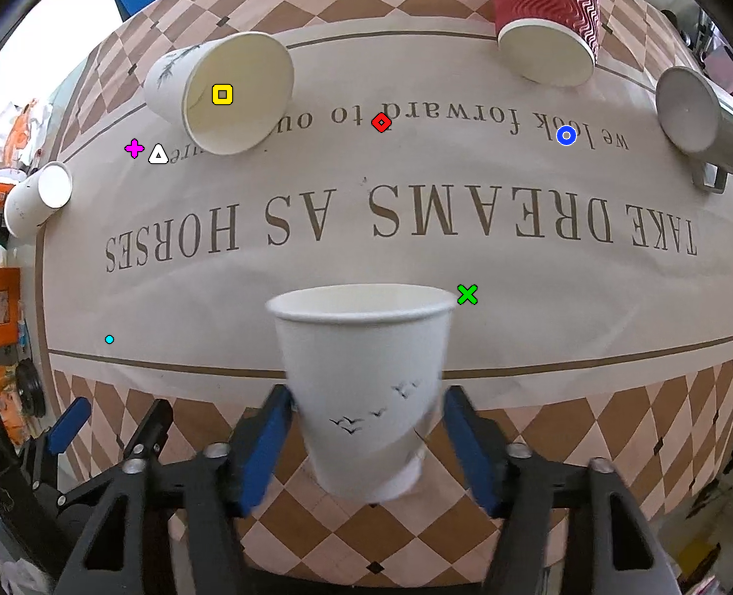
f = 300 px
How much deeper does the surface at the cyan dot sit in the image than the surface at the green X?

~0.031 m

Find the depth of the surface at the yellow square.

~0.120 m

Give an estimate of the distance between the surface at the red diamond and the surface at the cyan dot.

~0.271 m

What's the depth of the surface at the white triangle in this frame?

~0.177 m

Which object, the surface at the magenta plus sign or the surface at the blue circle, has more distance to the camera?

the surface at the magenta plus sign

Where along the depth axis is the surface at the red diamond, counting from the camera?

~0.158 m

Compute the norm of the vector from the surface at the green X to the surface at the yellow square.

~0.173 m

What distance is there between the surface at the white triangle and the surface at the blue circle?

~0.296 m

